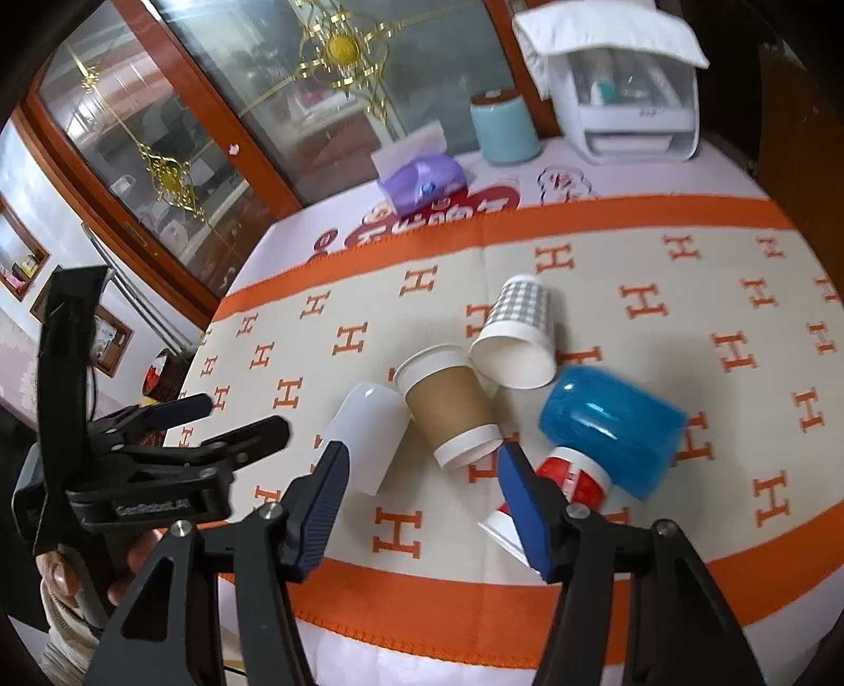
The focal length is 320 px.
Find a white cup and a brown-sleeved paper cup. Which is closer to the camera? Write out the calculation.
White cup: pixel (373, 418), depth ≈ 27.0 cm
Brown-sleeved paper cup: pixel (441, 389), depth ≈ 24.2 cm
Depths: 24.2 < 27.0
Closer: brown-sleeved paper cup
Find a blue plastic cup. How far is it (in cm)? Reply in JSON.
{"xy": [593, 413], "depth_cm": 19.8}
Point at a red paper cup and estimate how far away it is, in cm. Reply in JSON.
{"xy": [584, 482], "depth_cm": 17.6}
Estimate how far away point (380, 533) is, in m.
0.261
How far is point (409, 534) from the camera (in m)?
0.252
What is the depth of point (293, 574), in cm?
6.4
